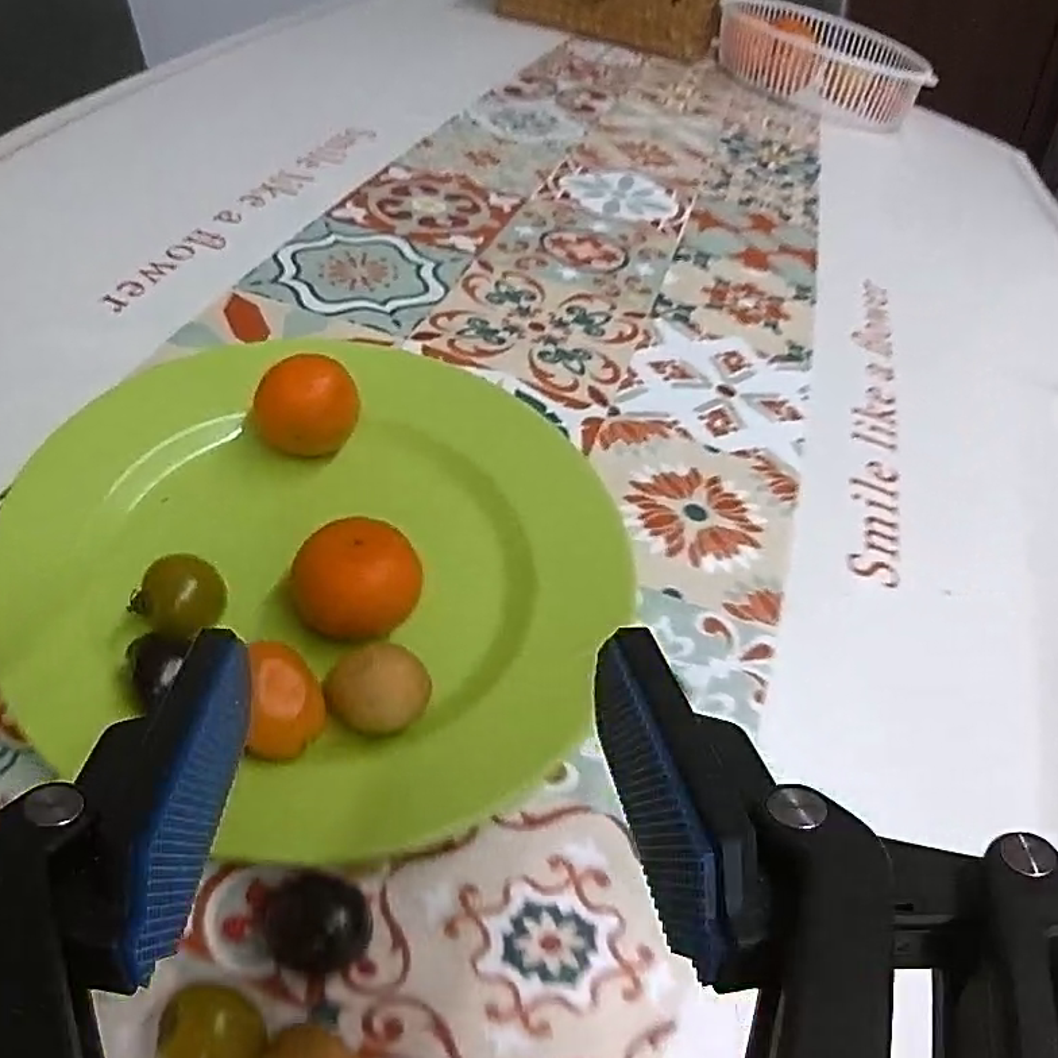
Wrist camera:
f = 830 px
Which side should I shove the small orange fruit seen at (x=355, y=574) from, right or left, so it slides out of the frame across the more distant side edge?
Left.
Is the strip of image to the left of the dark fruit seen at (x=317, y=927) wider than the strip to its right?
No.
